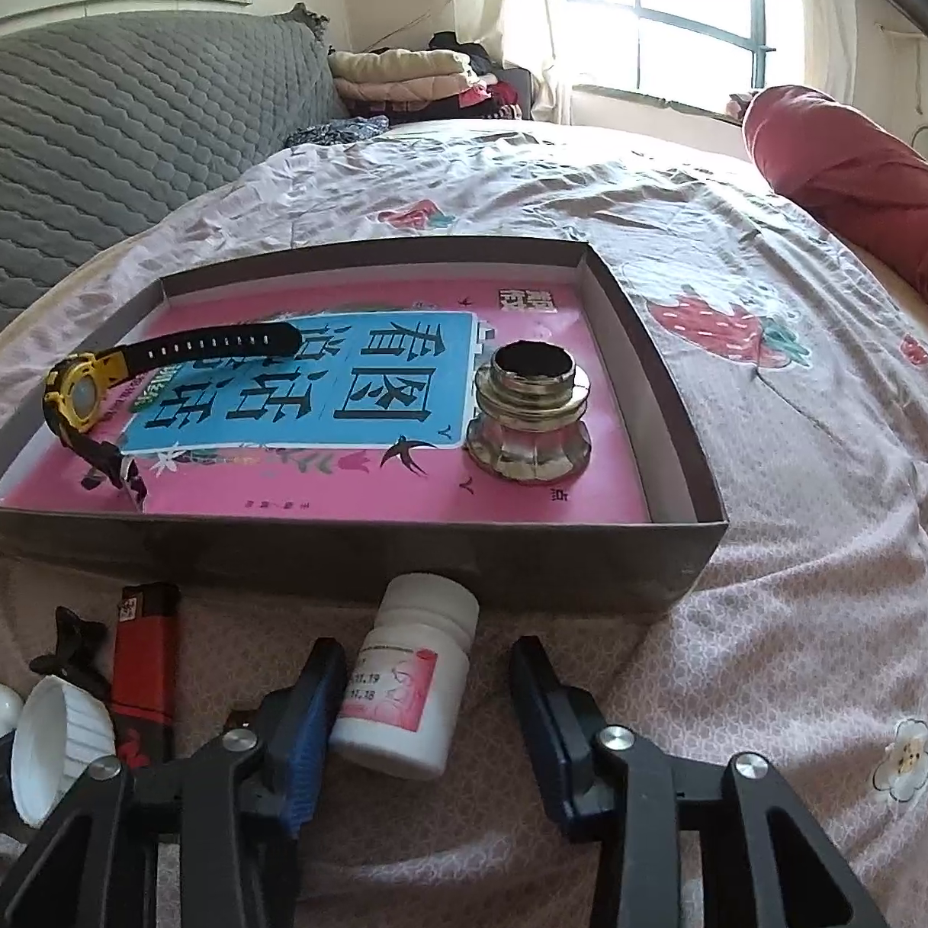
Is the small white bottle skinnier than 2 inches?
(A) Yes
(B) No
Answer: A
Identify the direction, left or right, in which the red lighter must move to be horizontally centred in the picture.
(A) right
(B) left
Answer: A
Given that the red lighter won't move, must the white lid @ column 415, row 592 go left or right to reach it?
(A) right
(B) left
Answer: B
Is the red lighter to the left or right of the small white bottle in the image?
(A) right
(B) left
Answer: B
